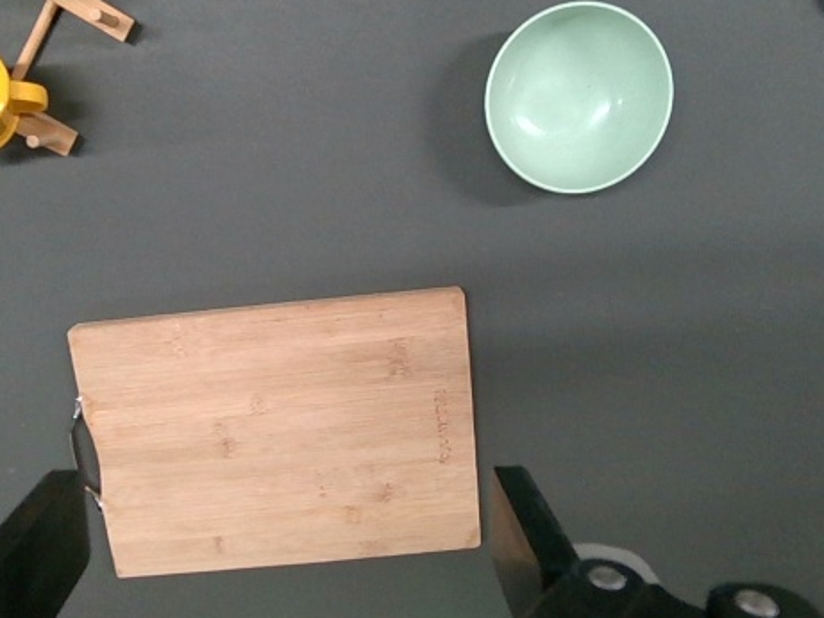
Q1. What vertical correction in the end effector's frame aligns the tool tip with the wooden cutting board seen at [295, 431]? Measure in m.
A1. down by 0.129 m

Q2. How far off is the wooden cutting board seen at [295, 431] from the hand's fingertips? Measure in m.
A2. 0.437 m

